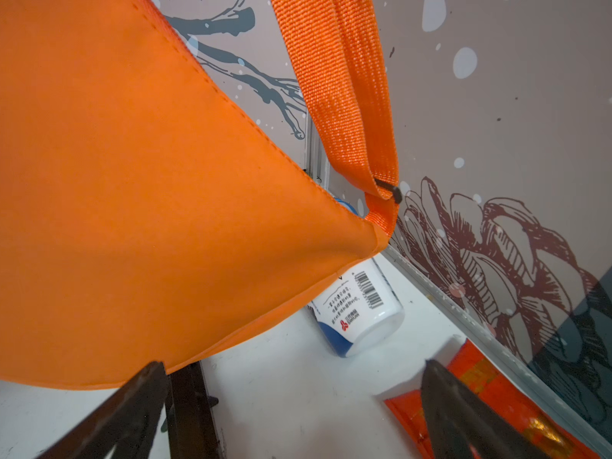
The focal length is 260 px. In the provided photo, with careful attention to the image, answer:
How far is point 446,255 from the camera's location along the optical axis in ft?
1.056

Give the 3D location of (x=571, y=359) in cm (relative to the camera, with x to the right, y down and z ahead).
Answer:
(22.6, 10.4, 23.4)

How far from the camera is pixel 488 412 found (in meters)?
0.072

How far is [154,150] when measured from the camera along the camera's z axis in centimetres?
9.4

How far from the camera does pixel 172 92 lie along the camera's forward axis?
0.300 feet

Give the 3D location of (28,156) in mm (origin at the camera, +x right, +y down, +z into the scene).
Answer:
(-94, -23, 82)

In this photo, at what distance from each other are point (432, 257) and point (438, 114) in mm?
163

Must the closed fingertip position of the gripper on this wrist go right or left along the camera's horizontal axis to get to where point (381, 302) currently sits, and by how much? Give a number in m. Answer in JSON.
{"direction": "right", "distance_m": 0.058}

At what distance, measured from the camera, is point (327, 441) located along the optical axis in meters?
0.175

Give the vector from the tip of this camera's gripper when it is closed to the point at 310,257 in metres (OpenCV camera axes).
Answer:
(0.007, -0.034, 0.058)

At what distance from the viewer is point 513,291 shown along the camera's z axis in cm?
26.1

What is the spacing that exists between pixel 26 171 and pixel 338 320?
0.614ft

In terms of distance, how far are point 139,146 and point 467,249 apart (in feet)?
1.033

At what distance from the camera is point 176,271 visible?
117 millimetres

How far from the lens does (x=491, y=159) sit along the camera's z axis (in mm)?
241

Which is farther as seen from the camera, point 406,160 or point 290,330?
point 406,160

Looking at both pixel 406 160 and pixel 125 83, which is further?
pixel 406 160

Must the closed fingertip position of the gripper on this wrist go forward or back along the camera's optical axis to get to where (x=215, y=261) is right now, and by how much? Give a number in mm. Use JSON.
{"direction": "forward", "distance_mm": 27}

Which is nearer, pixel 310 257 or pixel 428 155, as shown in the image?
pixel 310 257

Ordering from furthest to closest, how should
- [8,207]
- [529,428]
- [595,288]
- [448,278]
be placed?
[448,278] > [595,288] > [529,428] > [8,207]

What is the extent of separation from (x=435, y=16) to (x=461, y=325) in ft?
1.008

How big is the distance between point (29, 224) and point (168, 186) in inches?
1.94

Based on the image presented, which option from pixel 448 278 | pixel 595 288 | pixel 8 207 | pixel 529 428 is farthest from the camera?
pixel 448 278

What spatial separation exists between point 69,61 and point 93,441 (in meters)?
0.104

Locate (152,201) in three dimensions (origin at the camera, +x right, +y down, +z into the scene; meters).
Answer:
(-0.062, -0.010, 0.100)

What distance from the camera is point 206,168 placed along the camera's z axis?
0.103 meters

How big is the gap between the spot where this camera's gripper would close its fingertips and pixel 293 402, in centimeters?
11.8
